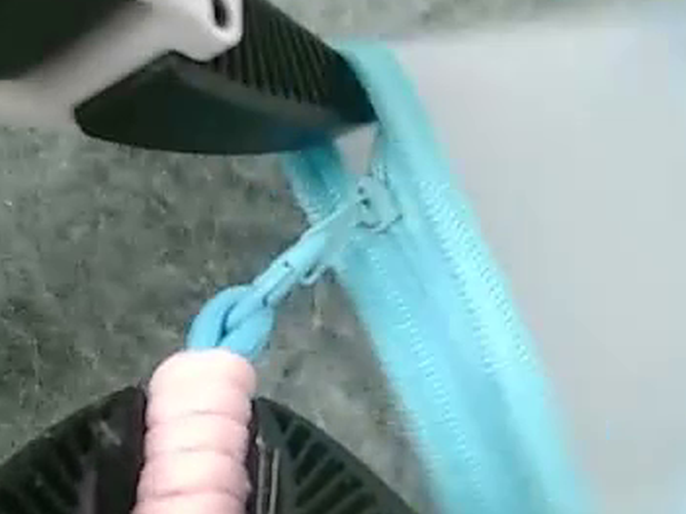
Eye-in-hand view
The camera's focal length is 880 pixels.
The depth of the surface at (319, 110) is 16.6 centimeters.
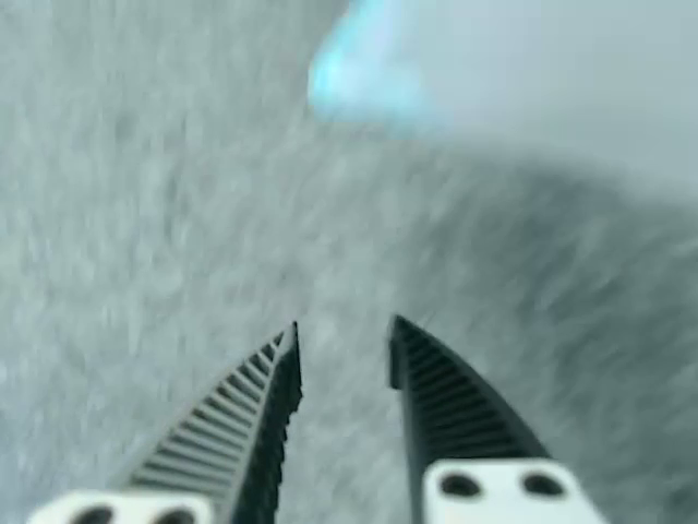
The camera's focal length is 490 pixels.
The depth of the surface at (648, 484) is 16.6 centimeters.
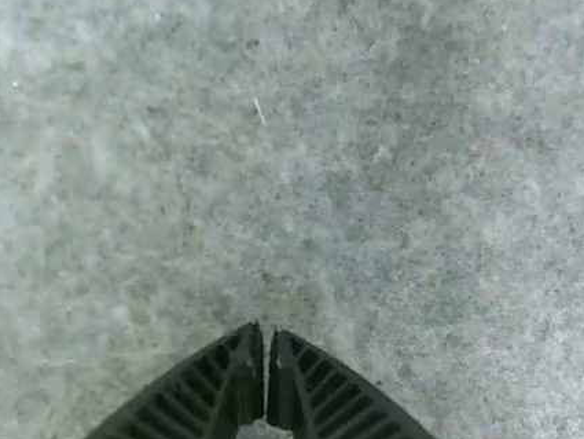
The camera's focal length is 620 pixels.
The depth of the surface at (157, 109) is 12.9 centimeters.
